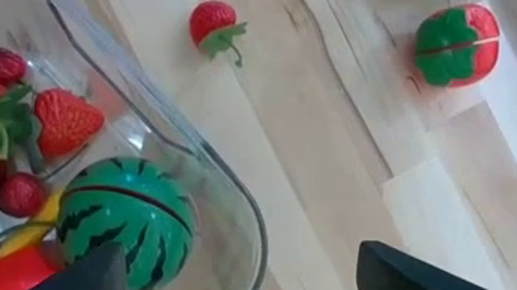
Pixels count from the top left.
the red strawberry at (71, 119) real width: 3cm
the red strawberry at (71, 119) depth (from camera): 23cm
